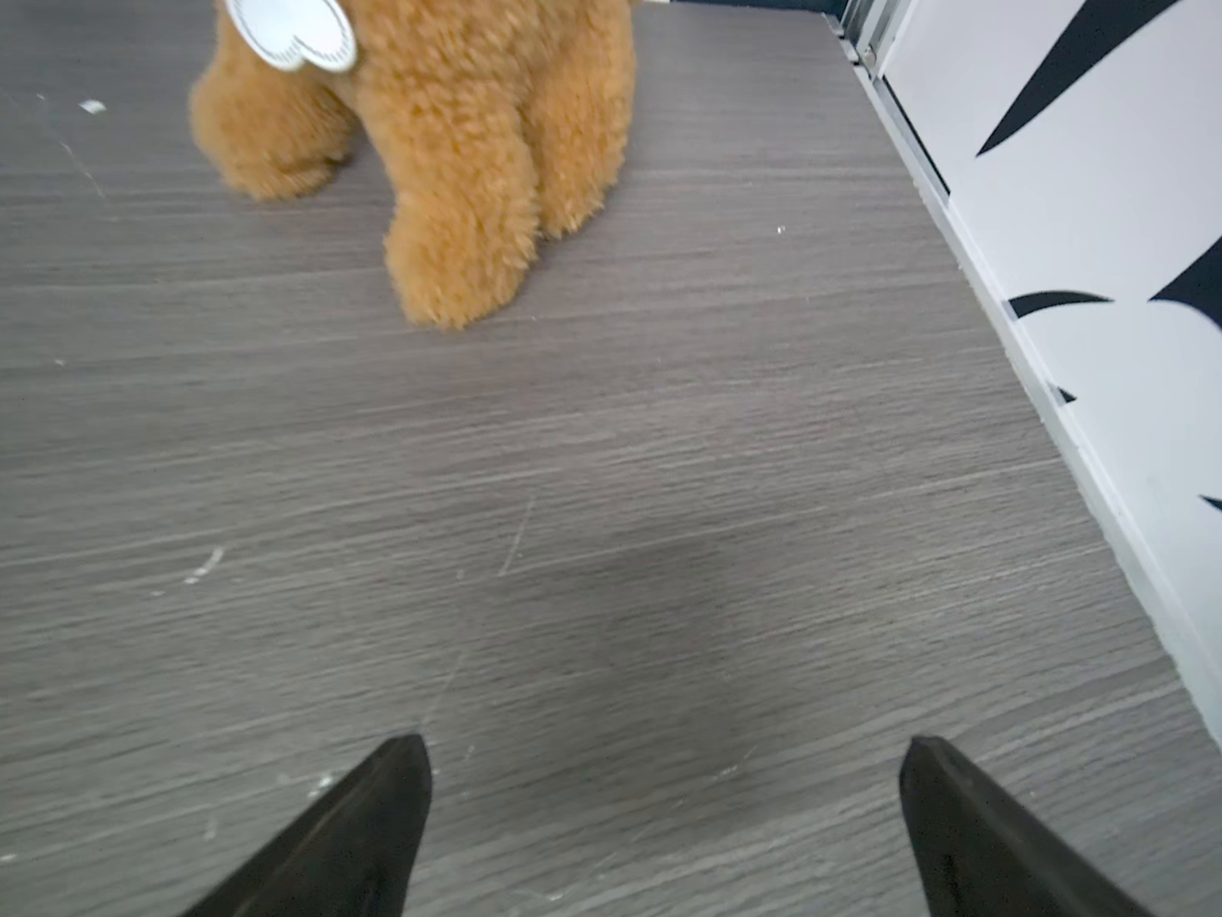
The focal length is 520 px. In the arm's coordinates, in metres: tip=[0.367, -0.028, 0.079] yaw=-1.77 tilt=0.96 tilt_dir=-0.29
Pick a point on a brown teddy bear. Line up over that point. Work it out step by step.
Brown teddy bear: pixel (489, 91)
Spot straight below the gripper: (655, 761)
Offset right in the picture ≈ -0.069 m
Offset up in the picture ≈ 0.184 m
Picture right, in the arm's axes = (cos(yaw), sin(yaw)) = (cos(-1.77), sin(-1.77)) = (-0.198, -0.980)
Picture up, in the arm's axes = (-sin(yaw), cos(yaw)) = (0.980, -0.198)
Move = offset right * picture right + offset up * picture up = -0.069 * (-0.198, -0.980) + 0.184 * (0.980, -0.198) = (0.194, 0.031) m
Goal = tip + move = (0.367, -0.028) + (0.194, 0.031) = (0.561, 0.003) m
Distance to move = sqrt(0.194^2 + 0.031^2) = 0.196 m
Lined up to begin with (within 0.02 m)? 0.196 >= 0.02, so no
